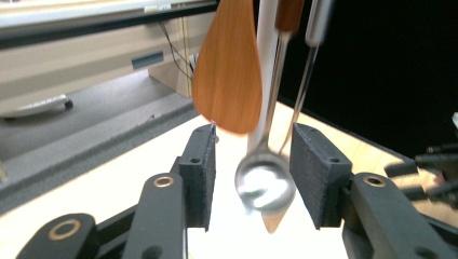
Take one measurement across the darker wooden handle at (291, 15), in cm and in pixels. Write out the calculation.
Actual size: about 1.8 cm
Edge pixels: (276, 12), (301, 17)
Size in the image = sqrt((301 - 276)^2 + (17 - 12)^2) = 25 px
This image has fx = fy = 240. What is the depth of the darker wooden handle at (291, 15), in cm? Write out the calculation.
Distance = focal length * actual size / size in the image = 240 * 1.8 / 25 = 17.3 cm
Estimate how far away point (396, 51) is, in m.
1.02
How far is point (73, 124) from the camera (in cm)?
150.1
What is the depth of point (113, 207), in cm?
38.9
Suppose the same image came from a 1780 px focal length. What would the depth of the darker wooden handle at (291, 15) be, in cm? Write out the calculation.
Distance = focal length * actual size / size in the image = 1780 * 1.8 / 25 = 128.2 cm
